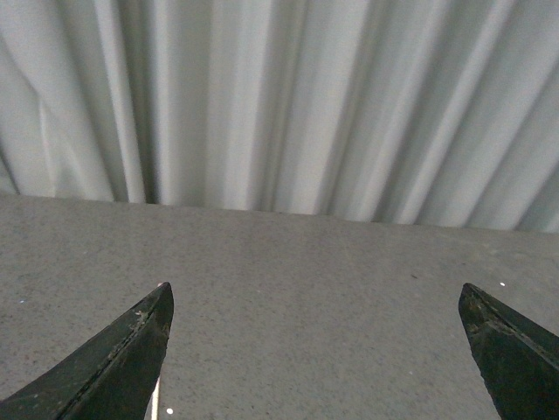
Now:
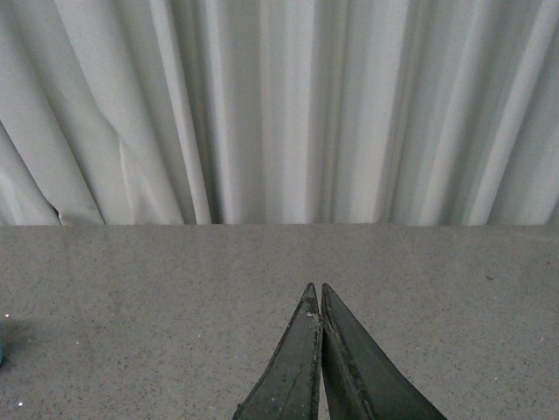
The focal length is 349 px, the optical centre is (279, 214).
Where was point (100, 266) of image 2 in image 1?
[9, 244]
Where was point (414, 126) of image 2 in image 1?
[360, 123]
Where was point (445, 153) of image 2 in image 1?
[386, 154]
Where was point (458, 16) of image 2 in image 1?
[413, 21]
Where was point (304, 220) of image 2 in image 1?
[244, 207]
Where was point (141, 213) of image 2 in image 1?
[63, 184]
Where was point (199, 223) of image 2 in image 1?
[131, 201]
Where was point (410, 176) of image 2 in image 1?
[351, 172]
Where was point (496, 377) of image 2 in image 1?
[411, 371]
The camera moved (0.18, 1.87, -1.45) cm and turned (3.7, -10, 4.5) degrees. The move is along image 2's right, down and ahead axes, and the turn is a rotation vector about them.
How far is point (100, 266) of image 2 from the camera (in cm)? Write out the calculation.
In image 1: (9, 244)
Lens distortion: small
Without the rotation = (9, 244) rotated by (-3.7, 10, -4.5) degrees = (97, 279)
Parallax in y = 279 - 266 = 13 px
Pixels from centre = 279 - 214 = 65 px
Depth = (focal length * move down - pixels from centre * move ahead) / parallax = (349 * 1.87 - 65 * (-1.45)) / 13 = (652.63 - (-94.25)) / 13 = 746.88 / 13 = 57.5 cm
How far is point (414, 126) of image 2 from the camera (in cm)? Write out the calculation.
In image 1: (360, 123)
Lens distortion: small
Without the rotation = (360, 123) rotated by (-3.7, 10, -4.5) degrees = (419, 134)
Parallax in y = 134 - 126 = 8 px, too small to triangulate
Depth by eye ≈ 63.1 cm
